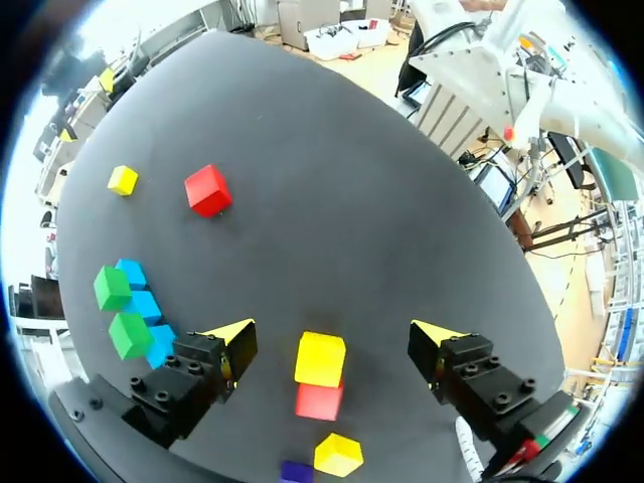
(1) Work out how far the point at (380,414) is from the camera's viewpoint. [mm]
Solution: 142 millimeters.
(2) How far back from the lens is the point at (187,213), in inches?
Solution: 6.9 inches.
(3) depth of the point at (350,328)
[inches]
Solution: 6.2 inches.
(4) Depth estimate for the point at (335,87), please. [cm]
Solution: 20.8 centimeters.
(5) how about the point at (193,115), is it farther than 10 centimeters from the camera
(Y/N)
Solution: Y.
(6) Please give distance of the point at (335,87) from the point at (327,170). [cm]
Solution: 13.1 centimeters.
